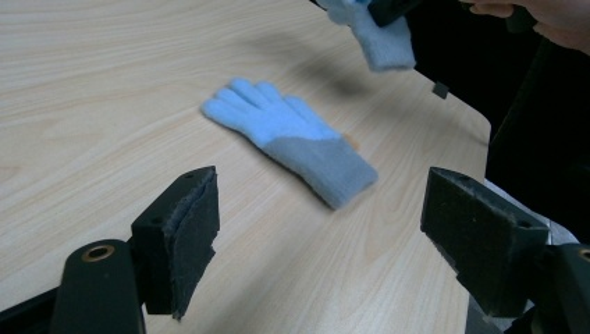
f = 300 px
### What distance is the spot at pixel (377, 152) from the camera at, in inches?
10.5

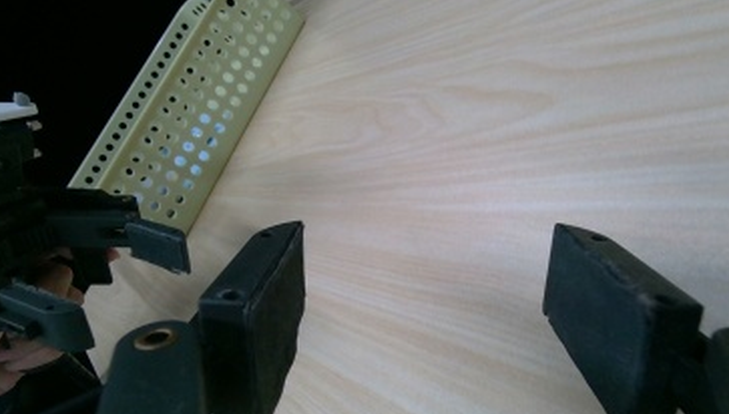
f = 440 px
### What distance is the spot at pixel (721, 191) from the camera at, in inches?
4.5

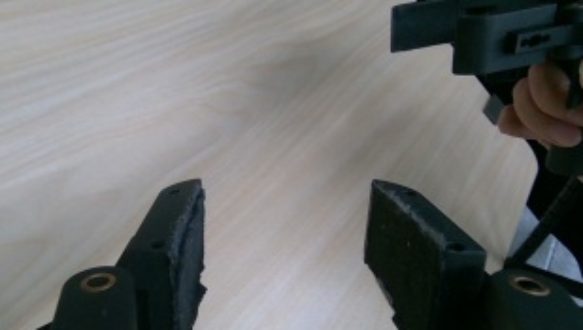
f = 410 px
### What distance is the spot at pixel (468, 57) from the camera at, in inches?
7.0

